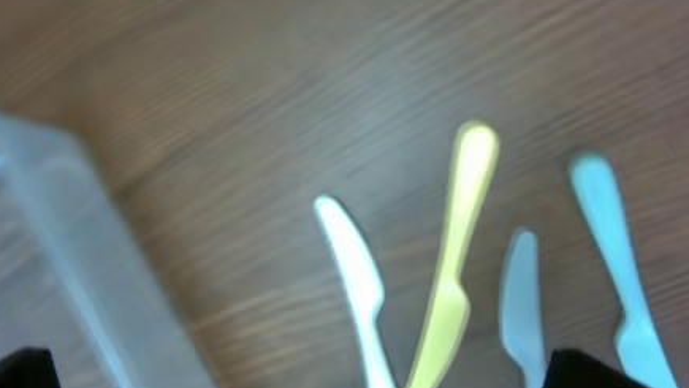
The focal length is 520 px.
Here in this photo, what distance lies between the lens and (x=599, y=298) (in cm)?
31.5

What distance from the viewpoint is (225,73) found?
1.151ft

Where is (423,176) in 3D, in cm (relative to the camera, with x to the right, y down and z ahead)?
(4.9, -1.1, 33.0)

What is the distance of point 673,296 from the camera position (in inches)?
12.16

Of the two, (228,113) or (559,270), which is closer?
(559,270)

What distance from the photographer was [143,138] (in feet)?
1.19

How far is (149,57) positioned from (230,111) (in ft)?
0.25

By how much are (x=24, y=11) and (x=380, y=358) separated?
37.4cm

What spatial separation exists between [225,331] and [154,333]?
50mm

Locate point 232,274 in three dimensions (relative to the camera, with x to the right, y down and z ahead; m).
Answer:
(-0.078, 0.056, 0.351)

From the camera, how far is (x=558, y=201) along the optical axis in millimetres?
318

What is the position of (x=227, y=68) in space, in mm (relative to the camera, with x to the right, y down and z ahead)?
(-82, -87, 351)

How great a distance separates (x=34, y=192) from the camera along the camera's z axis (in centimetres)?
28.9

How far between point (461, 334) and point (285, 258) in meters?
0.12

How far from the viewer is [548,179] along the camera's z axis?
0.32 m

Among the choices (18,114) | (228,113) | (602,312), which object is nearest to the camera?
(602,312)

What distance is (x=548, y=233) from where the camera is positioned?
1.047 feet

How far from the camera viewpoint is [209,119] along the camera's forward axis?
35.3cm

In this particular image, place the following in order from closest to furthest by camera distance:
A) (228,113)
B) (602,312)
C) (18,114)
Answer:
1. (602,312)
2. (228,113)
3. (18,114)

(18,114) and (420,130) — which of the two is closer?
(420,130)

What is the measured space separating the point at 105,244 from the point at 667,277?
35.2cm

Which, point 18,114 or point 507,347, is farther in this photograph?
point 18,114

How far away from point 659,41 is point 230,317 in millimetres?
313
